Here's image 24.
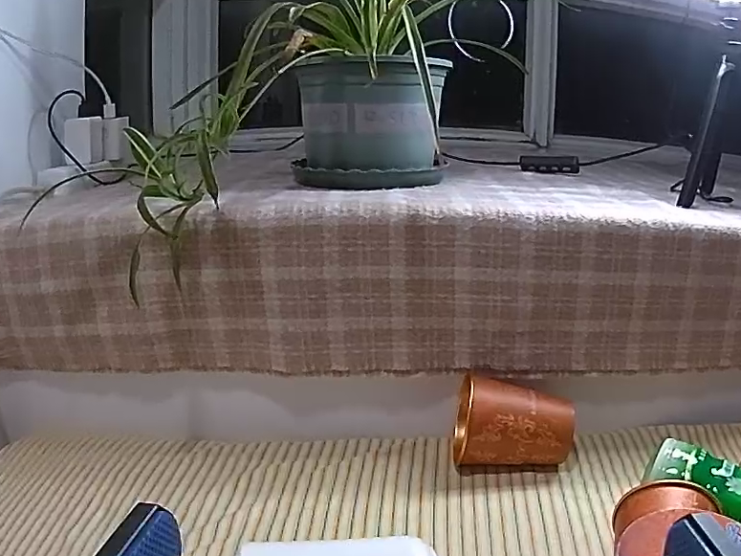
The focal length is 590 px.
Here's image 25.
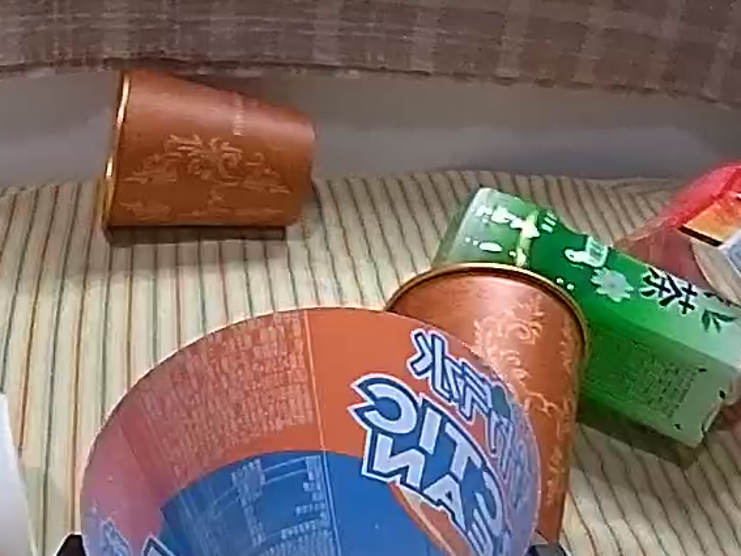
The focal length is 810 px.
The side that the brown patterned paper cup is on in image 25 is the left.
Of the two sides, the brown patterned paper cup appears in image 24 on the right.
